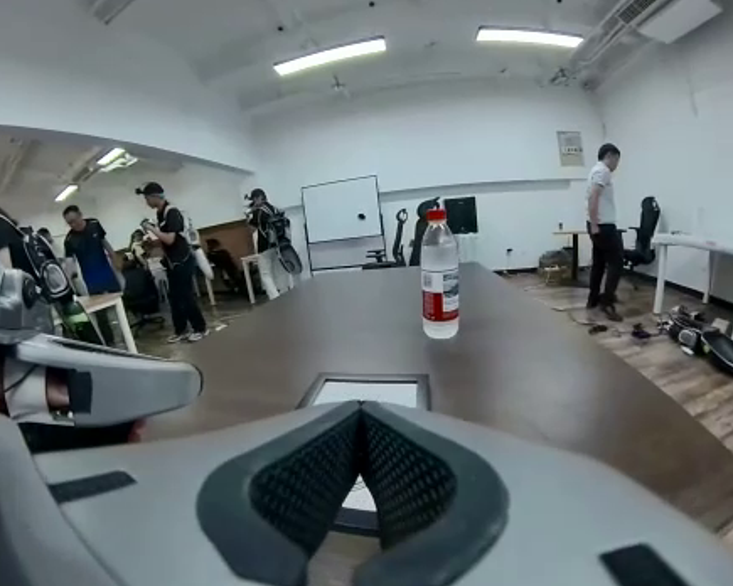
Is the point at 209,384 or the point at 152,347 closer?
the point at 209,384

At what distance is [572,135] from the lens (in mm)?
2919

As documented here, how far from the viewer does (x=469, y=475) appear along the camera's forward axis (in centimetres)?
5.4

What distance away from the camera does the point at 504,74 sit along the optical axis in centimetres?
275.1

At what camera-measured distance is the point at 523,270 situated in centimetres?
371.2

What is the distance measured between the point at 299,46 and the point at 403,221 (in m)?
2.602

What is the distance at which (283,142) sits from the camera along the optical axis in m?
3.642

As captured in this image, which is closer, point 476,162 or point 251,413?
point 251,413

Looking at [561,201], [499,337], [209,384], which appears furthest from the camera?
[561,201]

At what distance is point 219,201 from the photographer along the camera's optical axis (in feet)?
12.784

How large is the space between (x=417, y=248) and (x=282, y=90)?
3339mm

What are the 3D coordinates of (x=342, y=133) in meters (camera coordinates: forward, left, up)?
(3.484, 0.360, 2.447)

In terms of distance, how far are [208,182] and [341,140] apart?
2480 mm

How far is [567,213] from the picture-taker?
3.322 metres

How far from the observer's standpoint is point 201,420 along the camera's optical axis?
27.8 centimetres

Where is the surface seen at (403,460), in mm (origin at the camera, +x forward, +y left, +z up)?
(75, -12, -55)

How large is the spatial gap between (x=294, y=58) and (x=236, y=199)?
2510mm

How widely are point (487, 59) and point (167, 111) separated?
4.177 meters

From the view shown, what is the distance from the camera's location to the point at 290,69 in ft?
7.018

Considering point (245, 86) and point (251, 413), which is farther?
point (245, 86)

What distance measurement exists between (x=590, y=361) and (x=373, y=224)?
361.8 cm

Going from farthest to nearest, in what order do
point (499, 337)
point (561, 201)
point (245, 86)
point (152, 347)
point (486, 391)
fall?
1. point (561, 201)
2. point (245, 86)
3. point (152, 347)
4. point (499, 337)
5. point (486, 391)

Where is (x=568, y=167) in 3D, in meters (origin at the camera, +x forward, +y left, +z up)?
(3.087, -3.171, 1.920)
